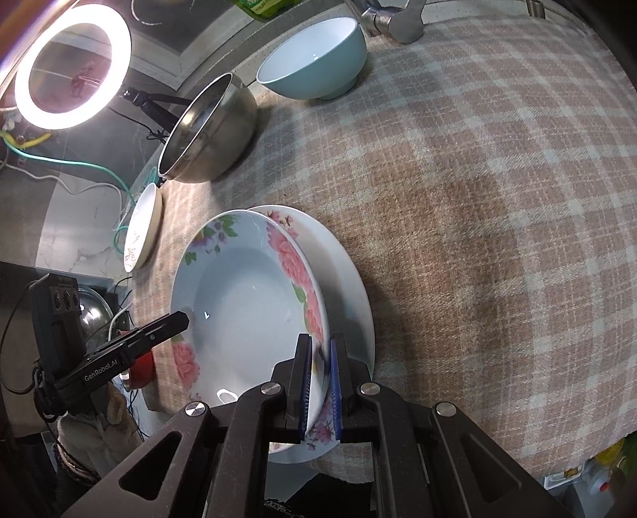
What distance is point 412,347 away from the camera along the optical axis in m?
0.137

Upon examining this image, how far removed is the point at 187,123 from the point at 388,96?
0.260m

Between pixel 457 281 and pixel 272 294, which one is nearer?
pixel 457 281

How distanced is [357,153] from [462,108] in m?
0.095

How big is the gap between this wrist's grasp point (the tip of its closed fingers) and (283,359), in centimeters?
5.0

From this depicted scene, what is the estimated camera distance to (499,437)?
0.328 feet

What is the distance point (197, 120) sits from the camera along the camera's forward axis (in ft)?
0.824

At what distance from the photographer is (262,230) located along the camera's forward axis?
0.154 m

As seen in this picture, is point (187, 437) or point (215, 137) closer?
point (187, 437)

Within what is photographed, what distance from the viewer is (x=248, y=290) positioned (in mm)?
191

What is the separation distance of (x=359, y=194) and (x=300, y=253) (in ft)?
0.238

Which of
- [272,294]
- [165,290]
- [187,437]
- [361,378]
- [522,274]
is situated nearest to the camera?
[187,437]

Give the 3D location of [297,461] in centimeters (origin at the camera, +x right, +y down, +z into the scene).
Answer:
(-1.5, 12.9, 13.5)

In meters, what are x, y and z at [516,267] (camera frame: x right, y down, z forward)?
(0.117, -0.005, 0.111)

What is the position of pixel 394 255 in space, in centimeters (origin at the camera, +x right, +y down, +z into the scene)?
(4.8, -1.3, 15.0)

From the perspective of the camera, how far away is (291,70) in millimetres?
183

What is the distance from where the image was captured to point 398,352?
0.141 m

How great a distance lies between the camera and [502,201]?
117mm

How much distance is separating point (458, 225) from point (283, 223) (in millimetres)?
117

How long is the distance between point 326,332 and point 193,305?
152 millimetres

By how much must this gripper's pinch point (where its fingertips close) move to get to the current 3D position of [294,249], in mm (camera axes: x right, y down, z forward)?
(-14, -51, 2)

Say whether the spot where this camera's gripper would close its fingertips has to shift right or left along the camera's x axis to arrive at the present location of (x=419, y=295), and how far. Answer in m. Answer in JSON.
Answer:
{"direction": "right", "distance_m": 0.059}

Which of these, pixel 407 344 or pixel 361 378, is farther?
pixel 407 344

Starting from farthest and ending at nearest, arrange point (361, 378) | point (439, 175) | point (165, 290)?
point (165, 290)
point (439, 175)
point (361, 378)

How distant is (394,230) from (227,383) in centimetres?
18.1

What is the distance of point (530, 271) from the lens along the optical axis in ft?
0.346

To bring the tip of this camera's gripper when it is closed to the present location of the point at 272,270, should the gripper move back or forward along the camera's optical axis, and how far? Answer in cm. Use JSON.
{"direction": "forward", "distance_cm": 4.0}
